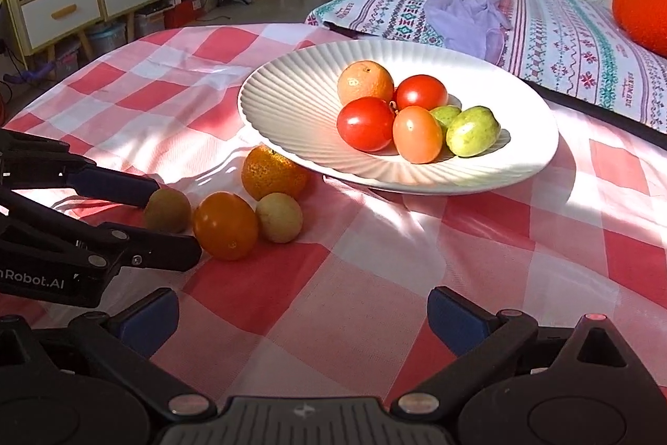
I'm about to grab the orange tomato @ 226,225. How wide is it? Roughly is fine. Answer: The width across the orange tomato @ 226,225 works out to 3 centimetres.
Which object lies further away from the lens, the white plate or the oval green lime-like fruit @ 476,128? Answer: Checking the white plate against the oval green lime-like fruit @ 476,128, the farther from the camera turns out to be the white plate.
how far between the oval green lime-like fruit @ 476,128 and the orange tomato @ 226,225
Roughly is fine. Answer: The Euclidean distance from the oval green lime-like fruit @ 476,128 to the orange tomato @ 226,225 measures 15 centimetres.
